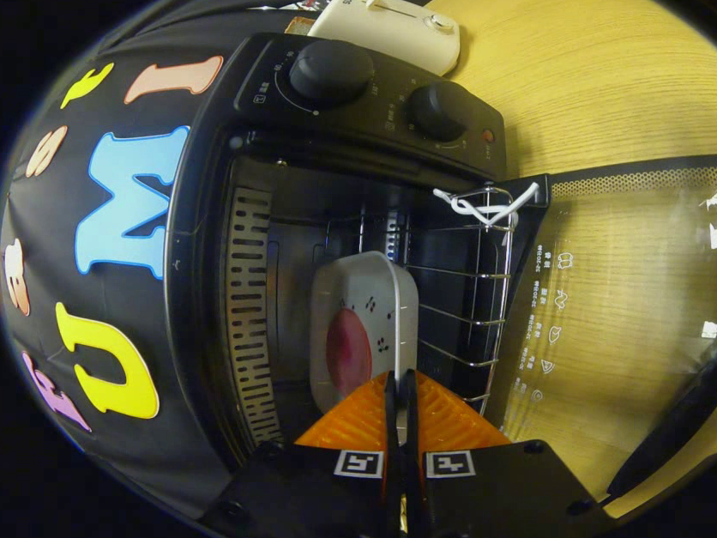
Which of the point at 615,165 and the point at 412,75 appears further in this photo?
the point at 412,75

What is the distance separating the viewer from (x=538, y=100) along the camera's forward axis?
0.134 m

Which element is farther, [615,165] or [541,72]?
[541,72]

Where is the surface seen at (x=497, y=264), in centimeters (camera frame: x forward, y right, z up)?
(13.0, 7.0, 0.2)

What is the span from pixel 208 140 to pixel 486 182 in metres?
0.146

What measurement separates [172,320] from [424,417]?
0.106 m

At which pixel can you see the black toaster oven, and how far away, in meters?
[367,110], 0.107 meters

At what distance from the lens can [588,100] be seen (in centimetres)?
9.9

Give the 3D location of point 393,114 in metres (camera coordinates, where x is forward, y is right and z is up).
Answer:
(0.112, 0.013, 0.083)

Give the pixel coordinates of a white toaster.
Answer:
(388, 28)

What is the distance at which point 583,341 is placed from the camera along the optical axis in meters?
0.118

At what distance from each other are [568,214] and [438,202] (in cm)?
8.1

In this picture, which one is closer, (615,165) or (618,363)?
(615,165)

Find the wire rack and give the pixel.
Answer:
[464, 291]

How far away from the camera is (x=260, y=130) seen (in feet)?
0.311

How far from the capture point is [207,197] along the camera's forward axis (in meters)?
0.095

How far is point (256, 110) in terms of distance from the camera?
8.9cm

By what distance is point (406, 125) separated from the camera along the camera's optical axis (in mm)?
116

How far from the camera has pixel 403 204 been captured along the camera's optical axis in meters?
0.177

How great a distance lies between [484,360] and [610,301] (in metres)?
0.082
